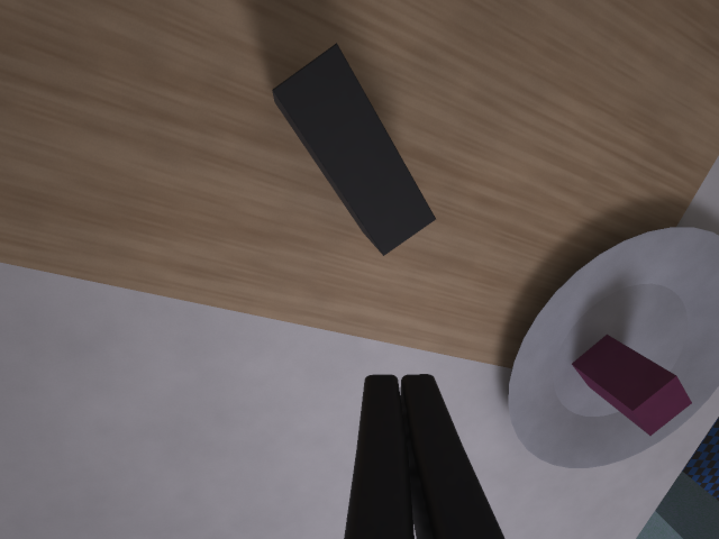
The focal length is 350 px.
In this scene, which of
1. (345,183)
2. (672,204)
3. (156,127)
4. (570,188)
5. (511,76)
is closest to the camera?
(345,183)

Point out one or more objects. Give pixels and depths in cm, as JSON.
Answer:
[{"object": "block", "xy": [353, 149], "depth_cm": 15.9}, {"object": "plate", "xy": [635, 309], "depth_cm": 29.2}]

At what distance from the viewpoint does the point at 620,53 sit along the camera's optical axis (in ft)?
0.725

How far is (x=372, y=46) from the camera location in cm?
19.2

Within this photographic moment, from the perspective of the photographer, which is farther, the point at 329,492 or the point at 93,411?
the point at 329,492

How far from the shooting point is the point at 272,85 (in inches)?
7.43

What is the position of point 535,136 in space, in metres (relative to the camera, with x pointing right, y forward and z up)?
(0.113, 0.228, 0.086)

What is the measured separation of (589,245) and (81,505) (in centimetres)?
41.6

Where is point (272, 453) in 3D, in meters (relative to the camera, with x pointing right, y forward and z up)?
(-0.067, 0.271, -0.141)

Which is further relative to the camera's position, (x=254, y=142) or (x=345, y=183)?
(x=254, y=142)

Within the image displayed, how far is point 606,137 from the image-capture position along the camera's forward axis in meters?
0.239

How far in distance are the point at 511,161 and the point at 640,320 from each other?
19.0 cm

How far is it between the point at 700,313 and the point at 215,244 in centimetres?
39.4

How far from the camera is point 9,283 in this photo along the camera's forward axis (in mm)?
195

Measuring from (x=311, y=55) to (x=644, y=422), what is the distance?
1.069 feet

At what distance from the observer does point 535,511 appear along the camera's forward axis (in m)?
0.365

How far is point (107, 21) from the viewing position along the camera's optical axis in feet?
0.546

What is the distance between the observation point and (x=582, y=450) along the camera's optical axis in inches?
12.84
